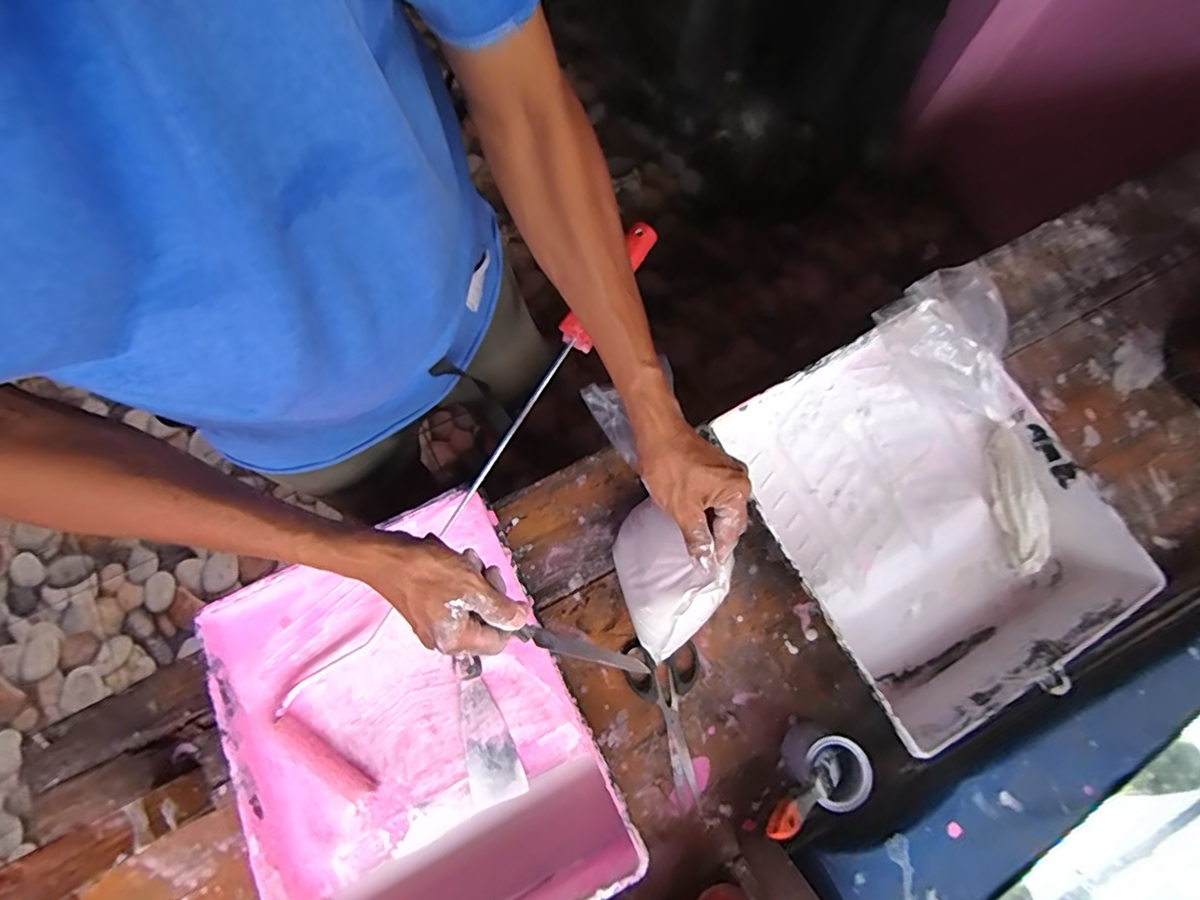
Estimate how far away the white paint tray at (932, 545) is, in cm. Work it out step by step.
Edge pixels: (837, 349), (1049, 680)
Actual span parallel to the image plane ≈ 39.1 cm
Apparent span = sqrt((1049 - 837)^2 + (680 - 349)^2) = 393 px
Focal length ≈ 540 px
Distance = focal length * actual span / apparent span = 540 * 39.1 / 393 = 53.7 cm
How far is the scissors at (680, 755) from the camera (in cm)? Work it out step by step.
Edge pixels: (680, 649), (687, 812)
Actual span parallel to the image plane ≈ 15.6 cm
Apparent span = sqrt((687 - 680)^2 + (812 - 649)^2) = 163 px
Distance = focal length * actual span / apparent span = 540 * 15.6 / 163 = 51.7 cm
